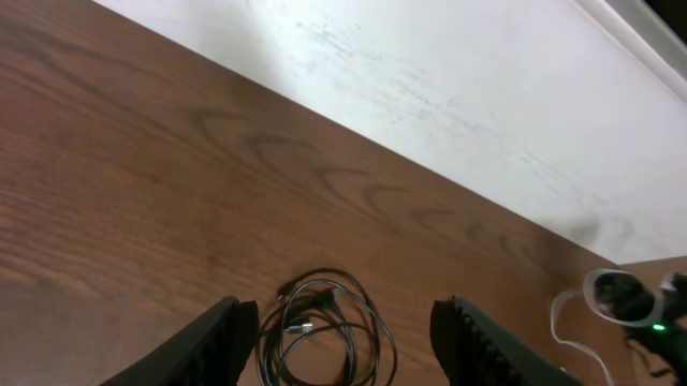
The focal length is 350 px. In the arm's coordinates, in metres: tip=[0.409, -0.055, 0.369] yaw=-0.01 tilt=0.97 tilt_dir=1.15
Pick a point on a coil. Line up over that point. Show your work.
Coil: pixel (326, 332)
Where the gripper would land: (176, 332)
Offset right in the image ≈ 0.191 m
Offset up in the image ≈ 0.005 m
Image right, in the arm's axes = (cos(yaw), sin(yaw)) = (cos(-0.01), sin(-0.01)) = (1.000, -0.010)
Image up, in the arm's axes = (-sin(yaw), cos(yaw)) = (0.010, 1.000)
Move = offset right × image right + offset up × image up = 0.191 × (1.000, -0.010) + 0.005 × (0.010, 1.000) = (0.191, 0.003) m
Target = tip + move = (0.409, -0.055) + (0.191, 0.003) = (0.600, -0.052) m
Distance to move = √(0.191² + 0.003²) = 0.191 m
Already lined up (within 0.02 m)? 0.191 ≥ 0.02, so no
